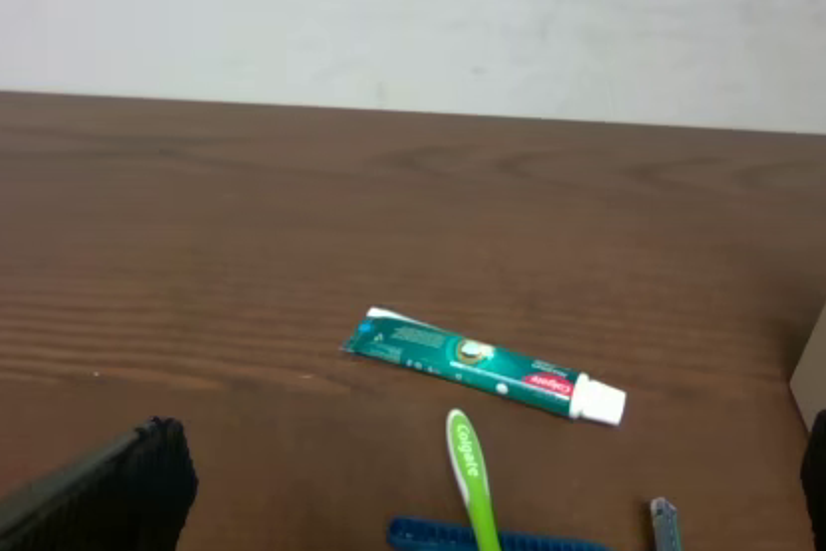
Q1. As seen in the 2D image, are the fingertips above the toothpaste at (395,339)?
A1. No.

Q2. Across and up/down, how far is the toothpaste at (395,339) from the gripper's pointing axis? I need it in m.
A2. Left: 0.045 m / down: 0.131 m.

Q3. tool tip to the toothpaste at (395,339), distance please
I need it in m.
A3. 0.246 m.

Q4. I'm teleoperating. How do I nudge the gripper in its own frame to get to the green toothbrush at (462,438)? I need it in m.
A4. Left: 0.008 m / down: 0.135 m / forward: 0.138 m.

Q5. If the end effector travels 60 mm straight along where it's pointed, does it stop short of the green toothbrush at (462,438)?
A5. Yes.

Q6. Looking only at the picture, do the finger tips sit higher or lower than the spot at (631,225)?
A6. Lower.

